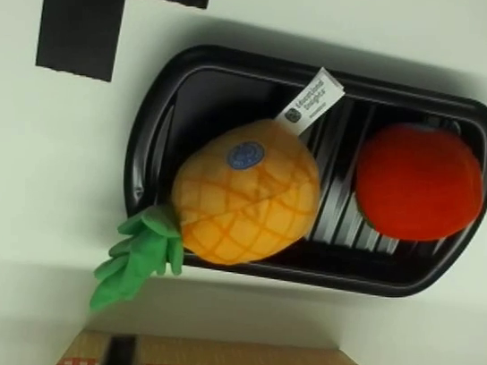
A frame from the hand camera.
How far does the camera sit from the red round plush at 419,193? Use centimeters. 41.3 centimeters
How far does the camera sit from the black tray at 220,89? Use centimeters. 43.7 centimeters
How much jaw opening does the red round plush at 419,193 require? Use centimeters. 7.7 centimeters
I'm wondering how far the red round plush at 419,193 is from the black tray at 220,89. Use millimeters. 145 millimeters
